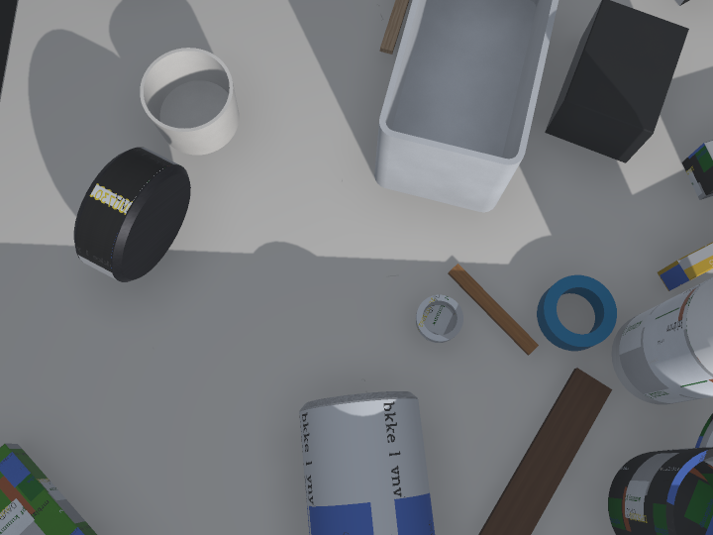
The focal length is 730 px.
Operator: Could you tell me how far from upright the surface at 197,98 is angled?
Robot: 90 degrees.
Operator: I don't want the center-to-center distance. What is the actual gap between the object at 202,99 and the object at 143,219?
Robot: 1.9 centimetres.
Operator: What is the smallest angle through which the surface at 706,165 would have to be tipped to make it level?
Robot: 90 degrees.
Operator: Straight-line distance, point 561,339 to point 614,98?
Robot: 16.6 centimetres.
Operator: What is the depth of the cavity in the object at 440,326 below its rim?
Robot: 1.1 centimetres.
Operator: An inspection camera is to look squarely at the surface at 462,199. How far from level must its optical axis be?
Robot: 0 degrees.
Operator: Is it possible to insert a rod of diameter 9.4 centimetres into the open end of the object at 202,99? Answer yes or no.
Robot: No.
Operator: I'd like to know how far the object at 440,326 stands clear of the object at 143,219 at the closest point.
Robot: 17.4 centimetres.
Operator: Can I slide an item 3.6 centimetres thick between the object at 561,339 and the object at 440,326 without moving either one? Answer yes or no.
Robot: Yes.
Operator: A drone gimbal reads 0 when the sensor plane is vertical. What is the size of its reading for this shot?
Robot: 75 degrees.
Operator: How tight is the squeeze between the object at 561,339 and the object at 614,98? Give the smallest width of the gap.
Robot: 9.9 centimetres.
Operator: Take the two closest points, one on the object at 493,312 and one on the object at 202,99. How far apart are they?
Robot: 18.6 centimetres.
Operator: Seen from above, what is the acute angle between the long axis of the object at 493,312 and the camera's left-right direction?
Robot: 47 degrees.
